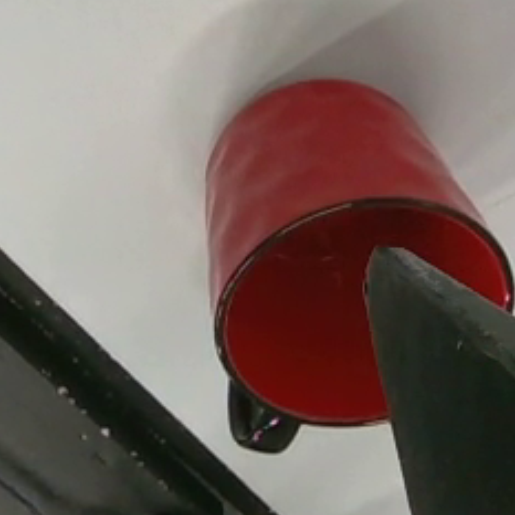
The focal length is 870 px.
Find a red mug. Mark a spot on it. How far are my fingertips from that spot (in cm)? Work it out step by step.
Where the fingertips would meet: at (168, 262), depth: about 14.9 cm
Red mug: at (326, 175), depth: about 24.6 cm
Ahead = object depth - fingertip depth = 24.6 - 14.9 = 9.7 cm
Right of the fingertips: about 4.4 cm
Down from the fingertips: about -1.4 cm
Straight-line distance = sqrt(ahead^2 + right^2 + down^2) = sqrt(9.7^2 + 4.4^2 + (-1.4)^2) = 10.7 cm
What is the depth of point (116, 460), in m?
0.41
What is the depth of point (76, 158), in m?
0.32
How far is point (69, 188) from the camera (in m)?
0.33
